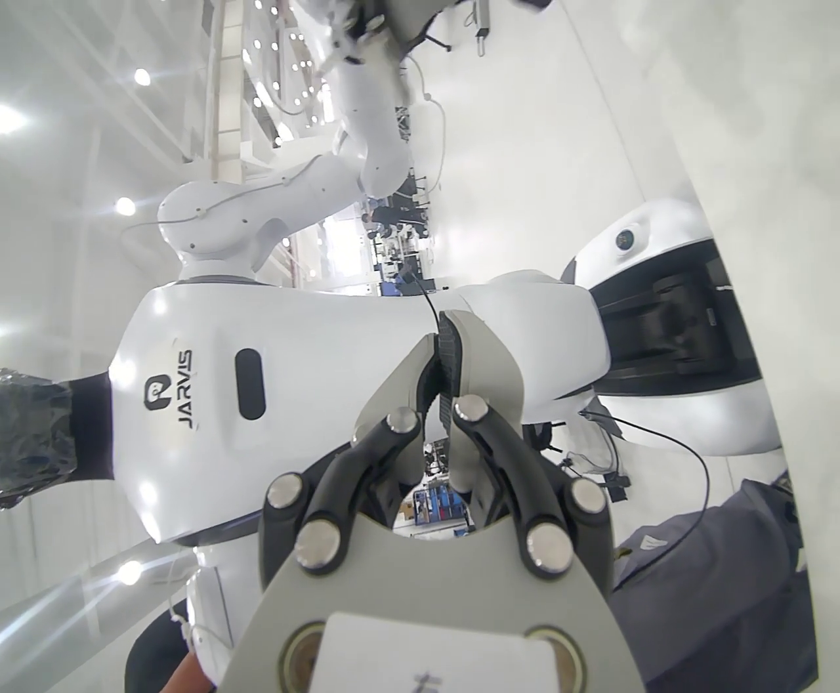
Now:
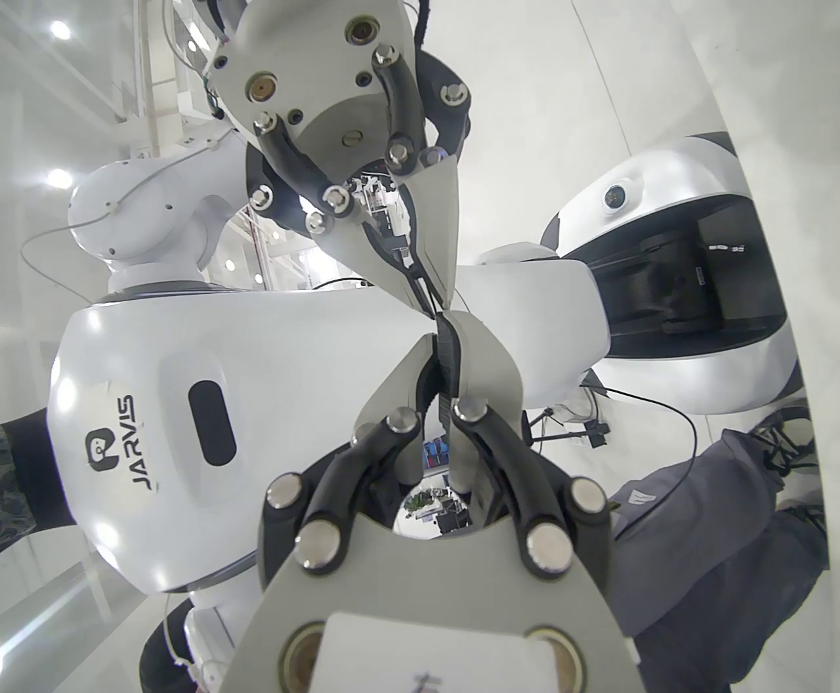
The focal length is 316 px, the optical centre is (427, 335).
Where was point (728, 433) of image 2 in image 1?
[749, 483]
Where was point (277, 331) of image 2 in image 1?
[312, 319]
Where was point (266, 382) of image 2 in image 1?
[298, 358]
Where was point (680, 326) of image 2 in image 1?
[693, 365]
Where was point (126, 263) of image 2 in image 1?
[200, 257]
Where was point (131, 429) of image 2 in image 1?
[186, 376]
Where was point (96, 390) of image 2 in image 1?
[163, 345]
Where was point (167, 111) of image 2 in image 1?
[229, 156]
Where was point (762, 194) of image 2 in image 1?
[715, 211]
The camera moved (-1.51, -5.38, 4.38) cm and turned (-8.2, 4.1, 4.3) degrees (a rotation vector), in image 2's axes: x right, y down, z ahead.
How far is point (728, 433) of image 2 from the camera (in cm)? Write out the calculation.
Match in image 1: (749, 483)
Lens distortion: too large to triangulate
Depth ≈ 65.3 cm
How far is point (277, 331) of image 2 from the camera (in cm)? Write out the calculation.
Match in image 1: (312, 319)
Lens distortion: small
Corrected for the turn = (312, 319) rotated by (8.2, -4.1, -4.3) degrees = (281, 282)
Disparity in y = 282 - 331 = -49 px
Pixels from centre = 282 - 335 = -53 px
Depth = (focal length · move down - pixels from centre · move ahead) / disparity = (316 · (-5.38) - (-53) · 4.38) / (-49) = (-1700.08 - (-232.14)) / (-49) = -1467.94 / (-49) = 30.0 cm
